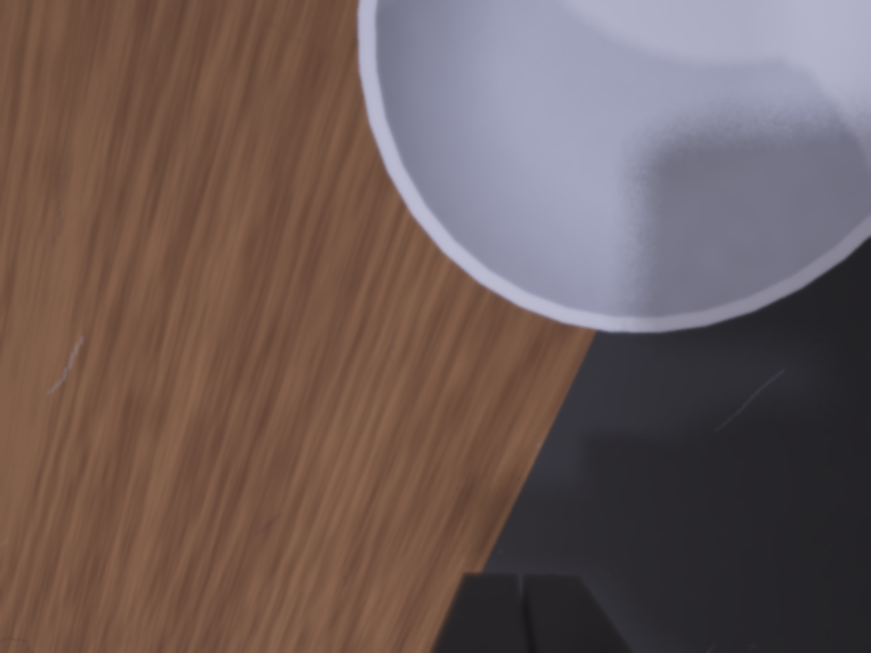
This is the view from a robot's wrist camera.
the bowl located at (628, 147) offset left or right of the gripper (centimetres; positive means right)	2.7
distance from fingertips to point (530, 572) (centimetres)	9.4
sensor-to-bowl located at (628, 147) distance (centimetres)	14.2
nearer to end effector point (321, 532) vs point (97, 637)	point (321, 532)
